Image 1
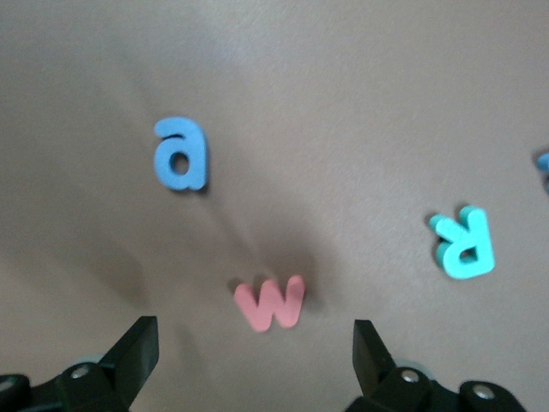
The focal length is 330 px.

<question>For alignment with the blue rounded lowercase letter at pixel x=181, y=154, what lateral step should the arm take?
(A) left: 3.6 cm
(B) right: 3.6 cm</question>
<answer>(A)</answer>
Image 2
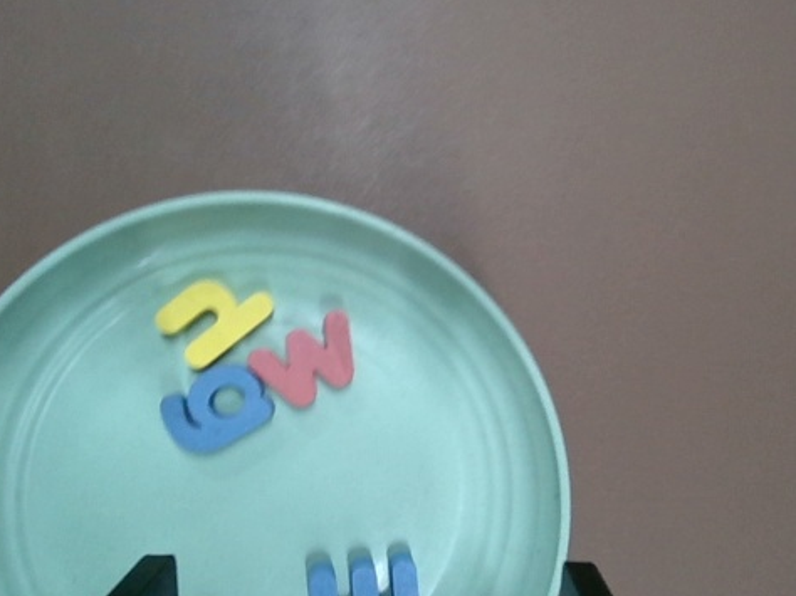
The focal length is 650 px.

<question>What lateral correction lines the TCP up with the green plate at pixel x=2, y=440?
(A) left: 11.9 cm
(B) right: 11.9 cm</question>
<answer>(A)</answer>
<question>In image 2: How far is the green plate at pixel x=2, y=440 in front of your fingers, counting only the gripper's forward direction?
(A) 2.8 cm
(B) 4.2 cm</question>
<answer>(B)</answer>
